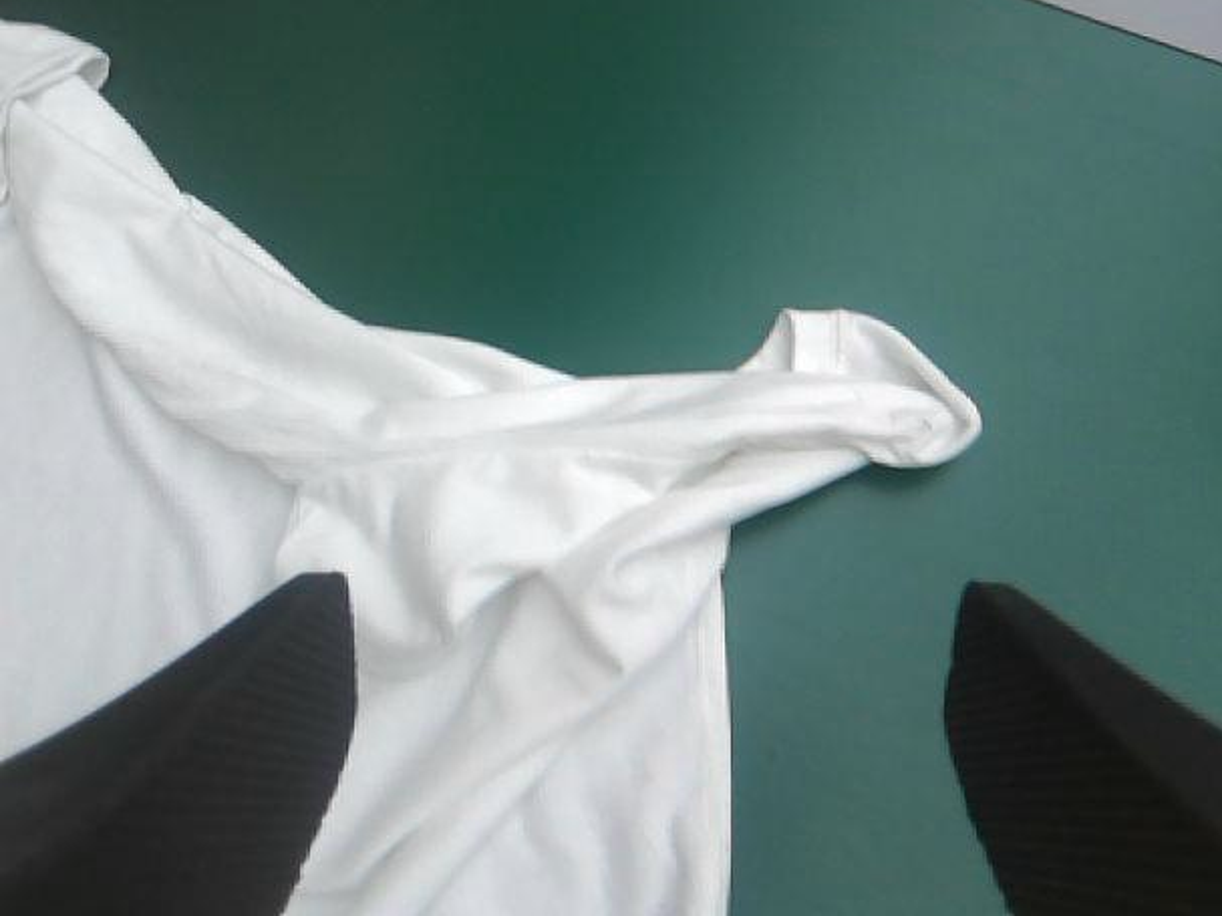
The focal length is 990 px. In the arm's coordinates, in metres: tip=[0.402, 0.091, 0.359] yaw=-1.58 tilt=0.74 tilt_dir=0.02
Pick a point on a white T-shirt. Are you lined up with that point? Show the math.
White T-shirt: at (216, 437)
Going straight down, the gripper lands at: (659, 737)
Error right in the image ≈ -0.187 m
Error up in the image ≈ 0.117 m
Image right, in the arm's axes = (cos(yaw), sin(yaw)) = (cos(-1.58), sin(-1.58)) = (-0.009, -1.000)
Image up, in the arm's axes = (-sin(yaw), cos(yaw)) = (1.000, -0.009)
Move = error right × image right + error up × image up = -0.187 × (-0.009, -1.000) + 0.117 × (1.000, -0.009) = (0.119, 0.186) m
Target = tip + move = (0.402, 0.091) + (0.119, 0.186) = (0.521, 0.277) m
Length of the move = √(0.119² + 0.186²) = 0.221 m
Lined up (within 0.02 m)? 0.221 ≥ 0.02, so no
